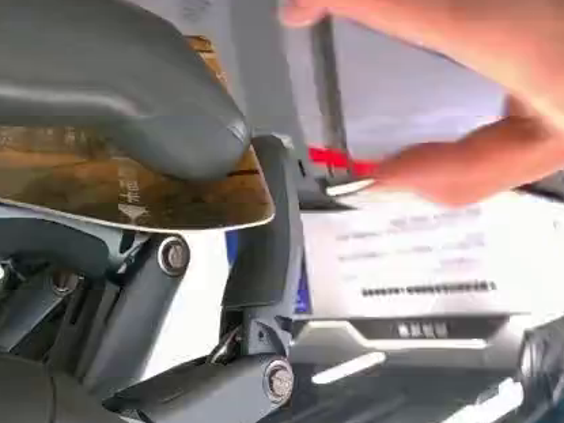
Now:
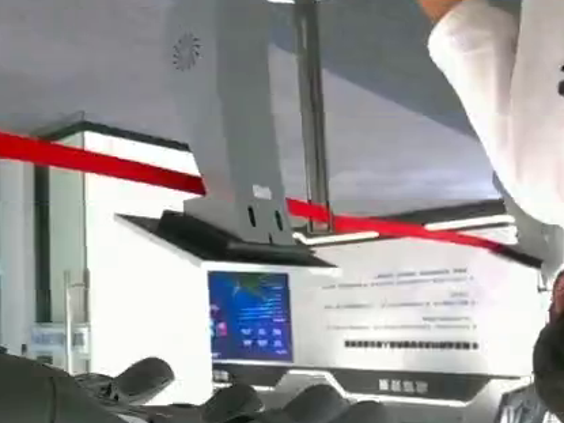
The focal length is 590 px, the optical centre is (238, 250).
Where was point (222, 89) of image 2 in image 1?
[234, 38]
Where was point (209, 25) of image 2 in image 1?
out of view
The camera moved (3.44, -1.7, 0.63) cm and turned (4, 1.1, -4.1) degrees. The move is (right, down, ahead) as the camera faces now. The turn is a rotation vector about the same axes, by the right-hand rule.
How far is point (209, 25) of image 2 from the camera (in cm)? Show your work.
Same point in image 1: out of view, so can't triangulate
Estimated depth ≈ 138.3 cm
